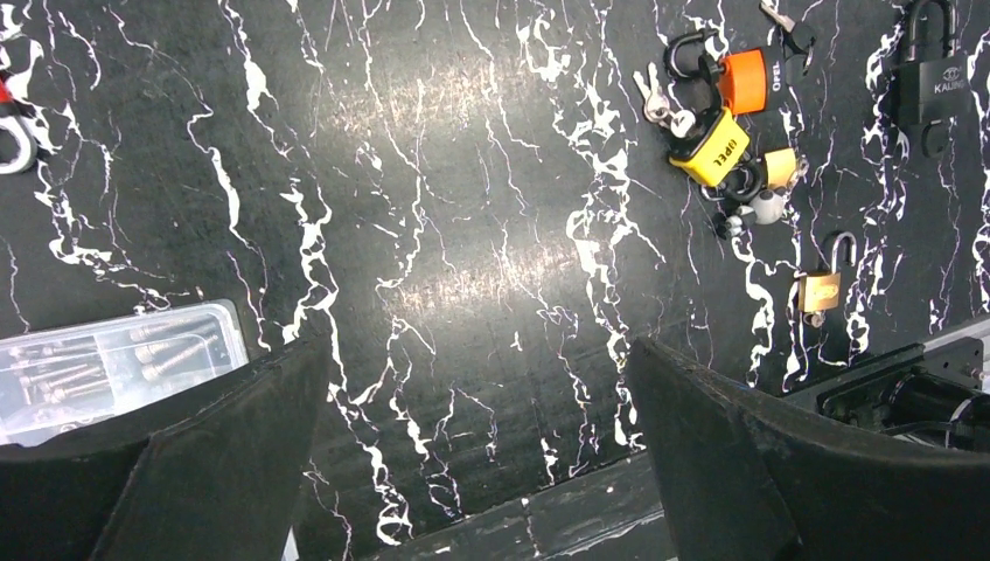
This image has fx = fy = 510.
Along the approach vector, what's the offset from the TCP to the key near column 799, row 34 (m)?
0.308

How much lateral travel brings the tool tip in line with the key near column 799, row 34 (m)? Count right as positive.
0.241

